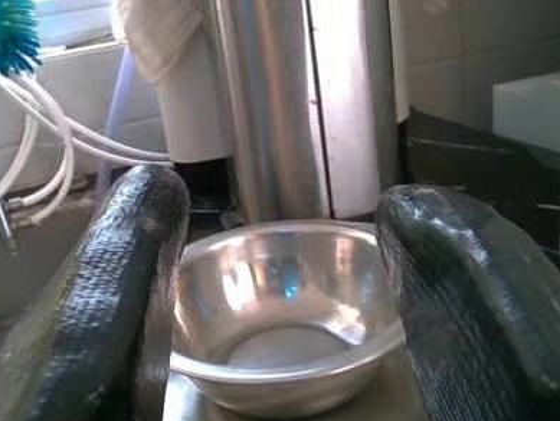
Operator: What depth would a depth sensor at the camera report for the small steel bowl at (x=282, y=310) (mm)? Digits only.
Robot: 282
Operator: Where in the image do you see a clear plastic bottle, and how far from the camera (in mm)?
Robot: Not found
